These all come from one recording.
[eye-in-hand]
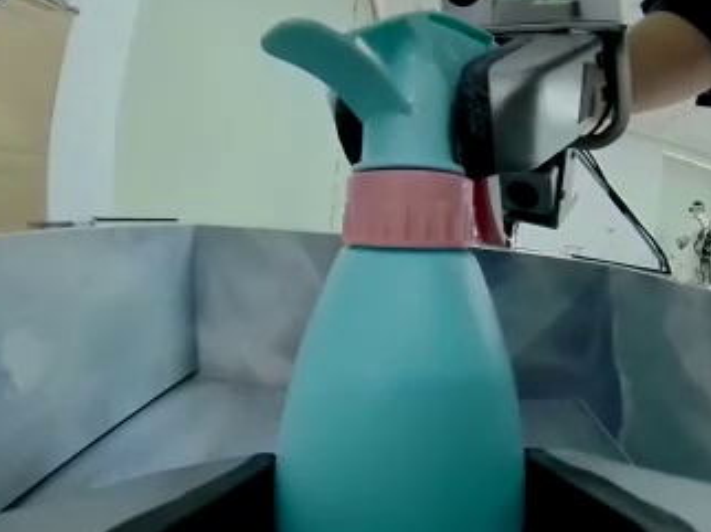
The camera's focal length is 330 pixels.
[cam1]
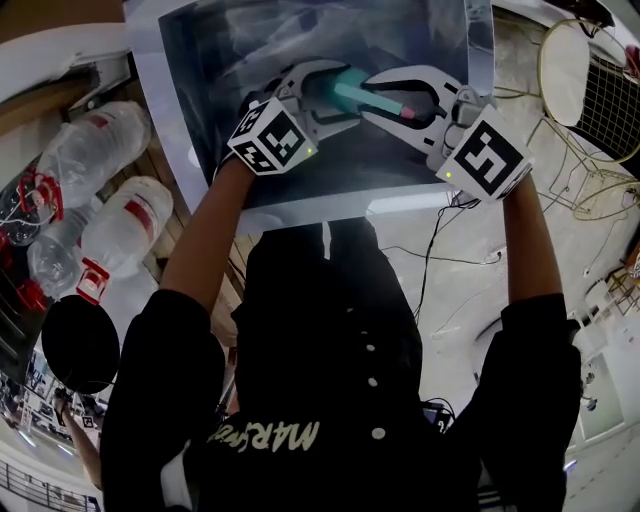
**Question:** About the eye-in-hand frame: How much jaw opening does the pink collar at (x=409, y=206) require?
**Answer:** 2.1cm

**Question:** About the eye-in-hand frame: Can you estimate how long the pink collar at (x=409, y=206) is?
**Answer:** 3.5cm

